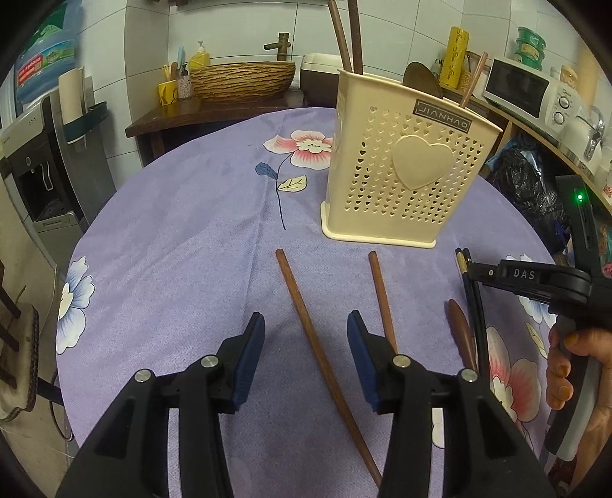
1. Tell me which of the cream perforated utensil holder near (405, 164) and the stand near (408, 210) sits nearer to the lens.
I'd say the cream perforated utensil holder.
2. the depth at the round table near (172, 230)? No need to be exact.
Looks like 22 cm.
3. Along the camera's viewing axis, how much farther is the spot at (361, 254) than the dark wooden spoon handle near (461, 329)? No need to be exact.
The spot at (361, 254) sits 6 cm further back.
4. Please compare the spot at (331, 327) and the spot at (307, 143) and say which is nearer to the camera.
The nearer one is the spot at (331, 327).
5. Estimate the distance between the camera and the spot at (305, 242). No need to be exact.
Its depth is about 22 cm.
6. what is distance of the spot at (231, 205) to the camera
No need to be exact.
I'd estimate 25 cm.
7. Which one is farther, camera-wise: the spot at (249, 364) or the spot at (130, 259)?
The spot at (130, 259) is further.
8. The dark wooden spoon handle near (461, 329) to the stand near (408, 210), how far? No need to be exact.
approx 12 cm
